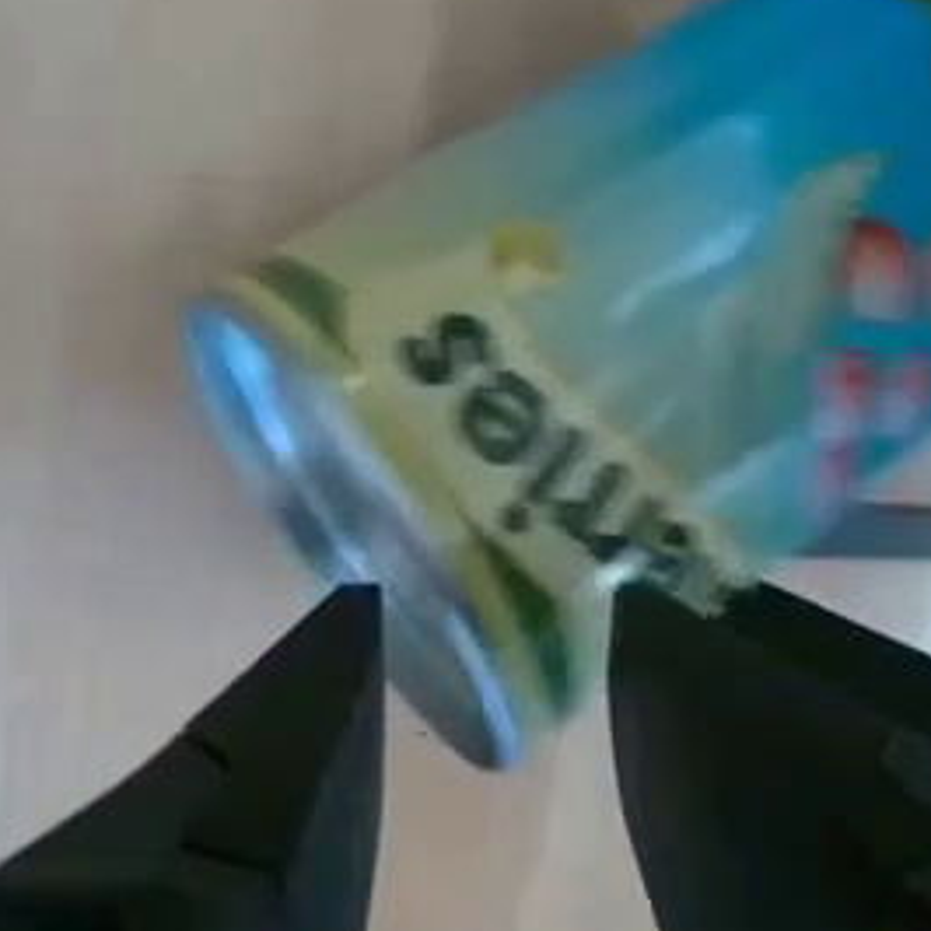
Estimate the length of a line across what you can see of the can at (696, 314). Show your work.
Physical size ≈ 5.3 cm
Endpoints: (542, 100), (836, 509)
Size in pixels = √((836 − 542)² + (509 − 100)²) = 504 px
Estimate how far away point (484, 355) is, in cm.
10.0
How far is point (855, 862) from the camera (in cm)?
6.1
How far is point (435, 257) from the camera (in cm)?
10.4
